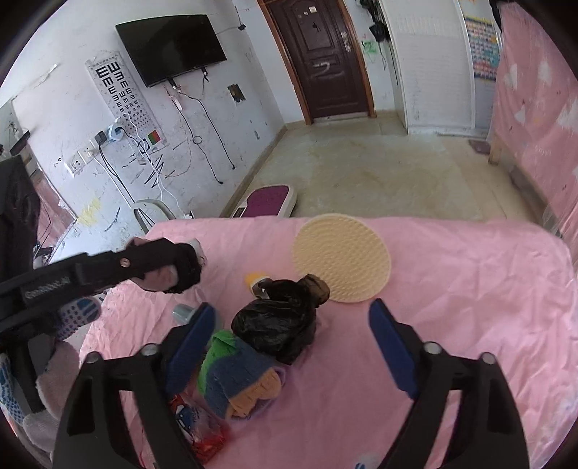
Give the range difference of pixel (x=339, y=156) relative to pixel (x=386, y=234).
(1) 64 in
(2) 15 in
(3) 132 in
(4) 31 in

(1)

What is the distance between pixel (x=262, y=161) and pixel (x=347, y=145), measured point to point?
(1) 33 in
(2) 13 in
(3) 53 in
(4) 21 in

(1)

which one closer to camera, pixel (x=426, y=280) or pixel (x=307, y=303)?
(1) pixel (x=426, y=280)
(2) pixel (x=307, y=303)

(2)

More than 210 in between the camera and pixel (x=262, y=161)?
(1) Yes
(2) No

(2)

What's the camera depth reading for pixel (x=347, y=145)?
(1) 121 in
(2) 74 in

(2)

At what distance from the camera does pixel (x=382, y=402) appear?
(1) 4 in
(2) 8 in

(1)

